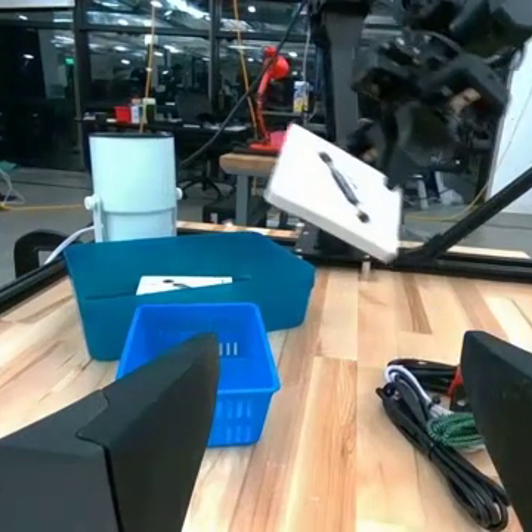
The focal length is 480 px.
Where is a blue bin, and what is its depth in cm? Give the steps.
Position in the image: (274, 278)
Opposite edges: (78, 305), (308, 263)
Size in the image = sqrt((308 - 78)**2 + (305 - 263)**2) = 234 px
Real size ~ 25.4 cm
Distance = focal length * real size / size in the image = 480 * 25.4 / 234 = 52.1 cm
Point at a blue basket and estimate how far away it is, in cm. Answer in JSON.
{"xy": [166, 325], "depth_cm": 45.4}
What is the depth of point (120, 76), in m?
4.23
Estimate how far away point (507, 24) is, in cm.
42.6
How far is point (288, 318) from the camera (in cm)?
54.9
